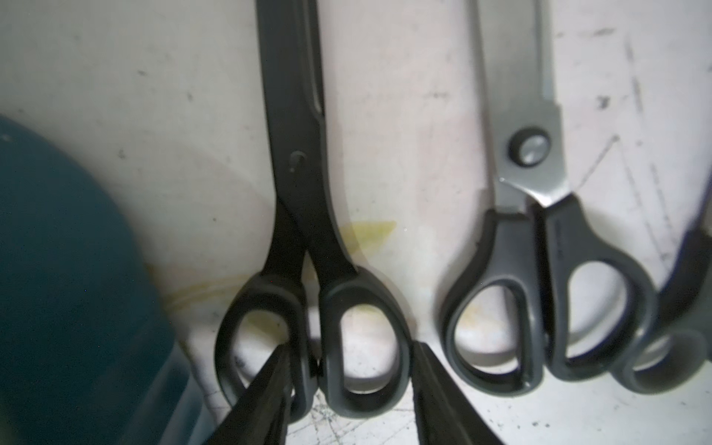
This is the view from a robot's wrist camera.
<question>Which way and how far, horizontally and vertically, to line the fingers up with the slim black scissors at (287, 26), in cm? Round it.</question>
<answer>1 left and 10 up</answer>
